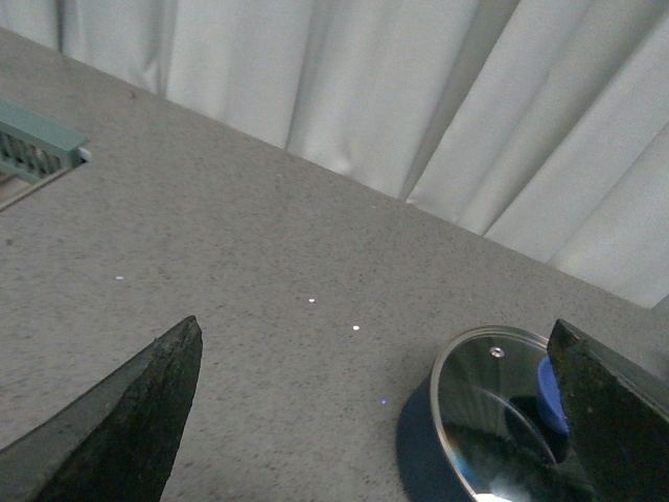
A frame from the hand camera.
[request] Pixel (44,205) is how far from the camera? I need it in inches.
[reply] about 16.8 in
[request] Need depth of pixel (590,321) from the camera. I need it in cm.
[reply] about 54.7 cm
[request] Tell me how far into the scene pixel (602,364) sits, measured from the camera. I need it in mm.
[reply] about 82 mm
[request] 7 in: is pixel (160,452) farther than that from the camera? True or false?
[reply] false
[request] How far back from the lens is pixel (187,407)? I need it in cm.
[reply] about 9.2 cm
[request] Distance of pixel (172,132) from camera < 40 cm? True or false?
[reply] false
